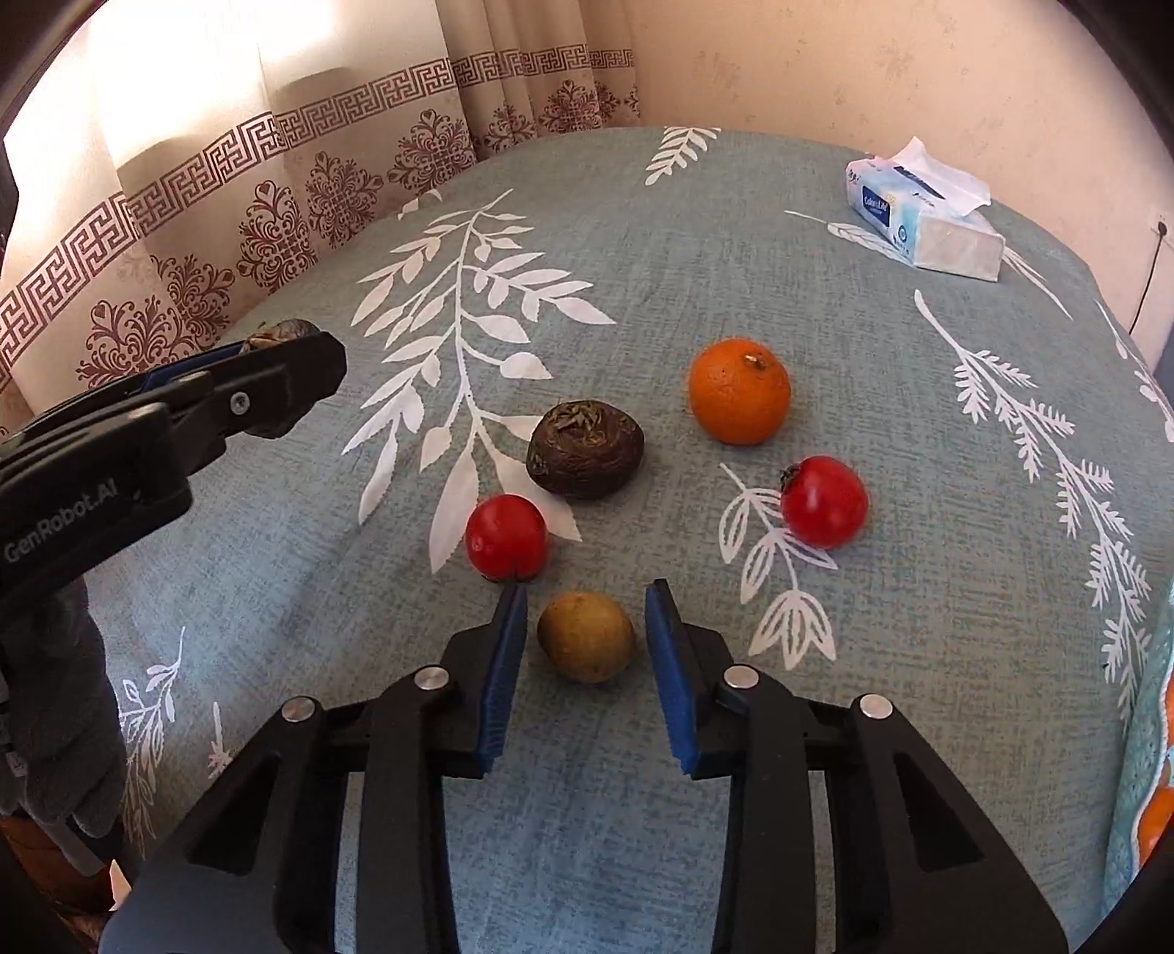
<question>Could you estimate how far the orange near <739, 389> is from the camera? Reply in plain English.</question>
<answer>Maybe 14.4 centimetres.</answer>
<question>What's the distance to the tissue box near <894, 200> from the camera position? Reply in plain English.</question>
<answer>The tissue box near <894, 200> sits about 21.5 centimetres away.</answer>
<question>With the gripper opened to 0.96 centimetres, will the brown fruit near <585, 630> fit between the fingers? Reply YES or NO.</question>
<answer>NO</answer>
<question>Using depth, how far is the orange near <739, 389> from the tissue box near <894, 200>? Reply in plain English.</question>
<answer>Around 24.8 centimetres, point to point.</answer>
